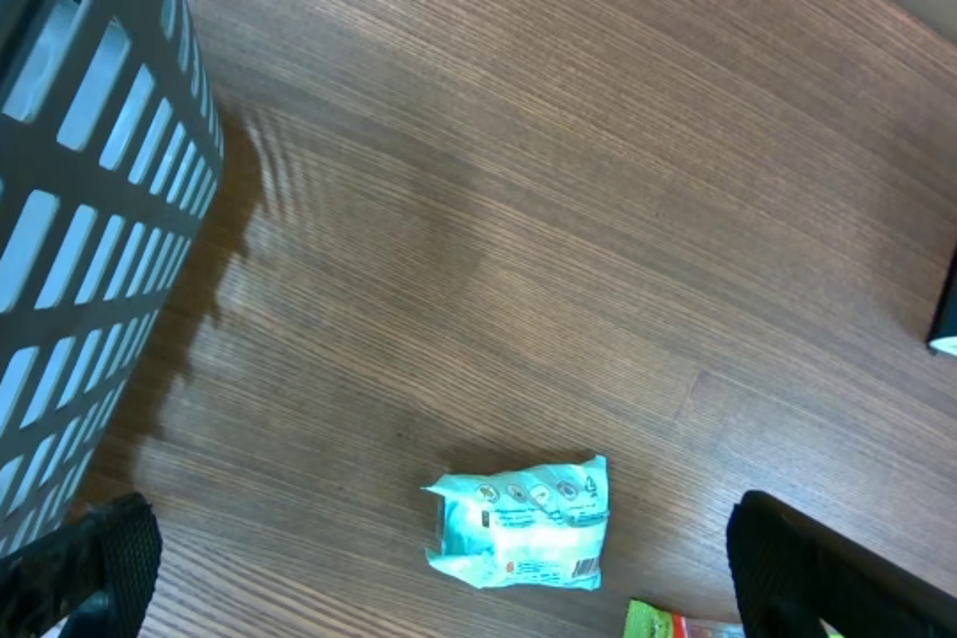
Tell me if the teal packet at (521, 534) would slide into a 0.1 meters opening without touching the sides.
Yep
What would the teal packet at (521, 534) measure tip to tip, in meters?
0.10 meters
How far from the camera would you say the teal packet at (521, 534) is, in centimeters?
31 centimeters
